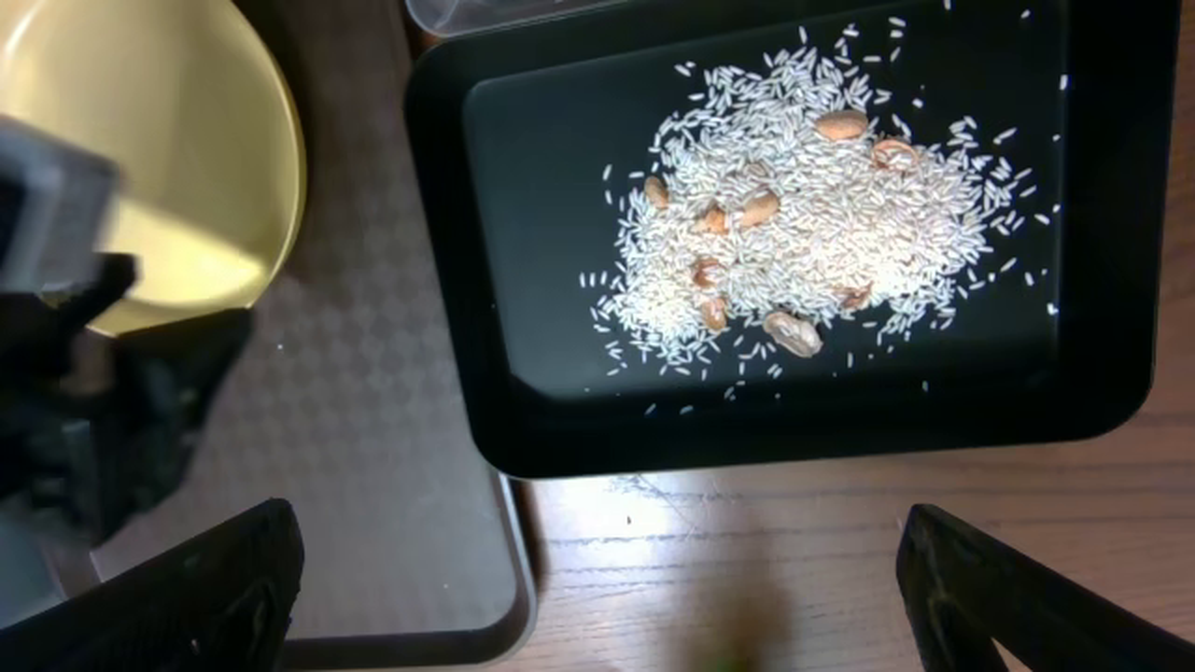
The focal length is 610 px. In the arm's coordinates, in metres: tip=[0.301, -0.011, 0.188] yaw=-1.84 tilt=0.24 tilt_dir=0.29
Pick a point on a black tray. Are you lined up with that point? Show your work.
Black tray: at (542, 99)
Where the gripper would land: (647, 313)
Offset right in the picture ≈ -0.048 m
Offset up in the picture ≈ 0.096 m
Picture right, in the arm's axes = (cos(yaw), sin(yaw)) = (cos(-1.84), sin(-1.84)) = (-0.266, -0.964)
Picture up, in the arm's axes = (-sin(yaw), cos(yaw)) = (0.964, -0.266)
Move = offset right × picture right + offset up × picture up = -0.048 × (-0.266, -0.964) + 0.096 × (0.964, -0.266) = (0.105, 0.021) m
New position = tip + move = (0.301, -0.011) + (0.105, 0.021) = (0.406, 0.010) m
Distance to move = √(0.105² + 0.021²) = 0.107 m
Lined up (within 0.02 m)? 0.107 ≥ 0.02, so no
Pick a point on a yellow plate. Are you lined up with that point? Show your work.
Yellow plate: at (142, 77)
Where the gripper would land: (647, 313)
Offset right in the picture ≈ -0.245 m
Offset up in the picture ≈ 0.109 m
Picture right, in the arm's axes = (cos(yaw), sin(yaw)) = (cos(-1.84), sin(-1.84)) = (-0.266, -0.964)
Picture up, in the arm's axes = (-sin(yaw), cos(yaw)) = (0.964, -0.266)
Move = offset right × picture right + offset up × picture up = -0.245 × (-0.266, -0.964) + 0.109 × (0.964, -0.266) = (0.170, 0.207) m
New position = tip + move = (0.301, -0.011) + (0.170, 0.207) = (0.471, 0.196) m
Distance to move = √(0.170² + 0.207²) = 0.268 m
Lined up (within 0.02 m)? 0.268 ≥ 0.02, so no
